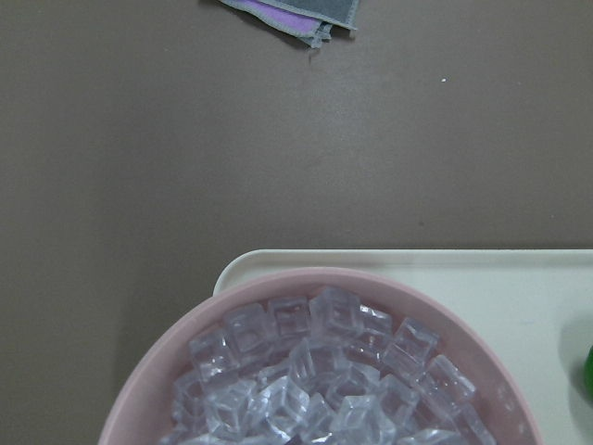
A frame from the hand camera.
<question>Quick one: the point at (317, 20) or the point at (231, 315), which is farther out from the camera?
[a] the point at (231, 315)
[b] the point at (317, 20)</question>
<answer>[b]</answer>
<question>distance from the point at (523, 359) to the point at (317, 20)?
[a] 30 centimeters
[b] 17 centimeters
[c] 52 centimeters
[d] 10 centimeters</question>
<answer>[a]</answer>
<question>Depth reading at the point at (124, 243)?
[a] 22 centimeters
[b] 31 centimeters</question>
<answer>[b]</answer>
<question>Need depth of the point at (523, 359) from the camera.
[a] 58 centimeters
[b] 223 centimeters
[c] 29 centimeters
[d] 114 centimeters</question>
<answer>[c]</answer>
